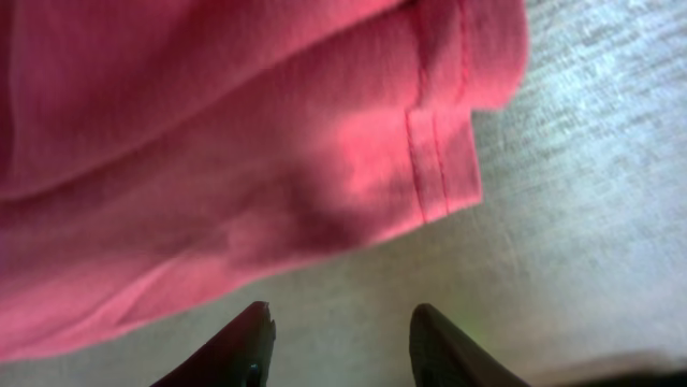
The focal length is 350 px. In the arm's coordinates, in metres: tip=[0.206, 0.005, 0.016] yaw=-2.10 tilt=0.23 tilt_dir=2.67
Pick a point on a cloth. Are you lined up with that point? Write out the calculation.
Cloth: at (237, 132)
Going straight down, the gripper lands at: (339, 251)
Gap right in the picture ≈ -0.025 m
Gap up in the picture ≈ 0.046 m
Picture right, in the arm's axes = (cos(yaw), sin(yaw)) = (cos(-2.10), sin(-2.10)) = (-0.505, -0.863)
Picture up, in the arm's axes = (-sin(yaw), cos(yaw)) = (0.863, -0.505)
Move = gap right × picture right + gap up × picture up = -0.025 × (-0.505, -0.863) + 0.046 × (0.863, -0.505) = (0.052, -0.002) m
Target = tip + move = (0.206, 0.005) + (0.052, -0.002) = (0.258, 0.003) m
Length of the move = √(0.052² + (-0.002)²) = 0.052 m
Lined up (within 0.02 m)? 0.052 ≥ 0.02, so no
